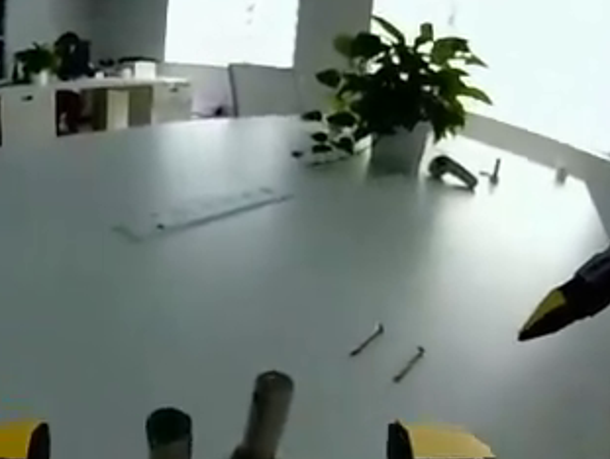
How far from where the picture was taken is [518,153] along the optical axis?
7.587 ft

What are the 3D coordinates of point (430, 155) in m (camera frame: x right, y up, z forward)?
(0.394, 0.224, 1.241)

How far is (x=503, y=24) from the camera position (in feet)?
7.10

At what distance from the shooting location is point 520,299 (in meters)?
0.46

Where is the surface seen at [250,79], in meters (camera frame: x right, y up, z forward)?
(-0.218, 0.656, 1.732)

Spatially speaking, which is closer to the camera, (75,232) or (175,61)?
(75,232)

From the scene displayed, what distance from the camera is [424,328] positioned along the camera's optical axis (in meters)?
0.37

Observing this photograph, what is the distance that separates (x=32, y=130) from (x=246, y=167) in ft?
7.53

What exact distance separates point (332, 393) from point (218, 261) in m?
0.20

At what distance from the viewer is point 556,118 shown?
2.13 metres

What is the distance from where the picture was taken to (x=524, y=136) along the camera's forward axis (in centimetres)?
225.3

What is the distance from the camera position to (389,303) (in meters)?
0.40

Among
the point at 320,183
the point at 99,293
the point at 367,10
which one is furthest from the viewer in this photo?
the point at 367,10

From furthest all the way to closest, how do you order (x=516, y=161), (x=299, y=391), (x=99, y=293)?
1. (x=516, y=161)
2. (x=99, y=293)
3. (x=299, y=391)

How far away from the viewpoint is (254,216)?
1.816 ft

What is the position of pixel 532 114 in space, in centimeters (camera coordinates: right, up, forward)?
(142.3, 68.9, 221.6)

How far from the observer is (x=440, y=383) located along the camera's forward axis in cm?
30.0

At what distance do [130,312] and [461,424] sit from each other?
0.890ft

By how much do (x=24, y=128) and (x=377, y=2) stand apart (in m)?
2.54

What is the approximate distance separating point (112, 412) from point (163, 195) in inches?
15.98

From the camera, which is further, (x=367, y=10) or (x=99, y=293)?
(x=367, y=10)

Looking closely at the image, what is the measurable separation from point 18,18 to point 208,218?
5135mm

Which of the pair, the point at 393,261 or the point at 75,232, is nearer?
the point at 75,232
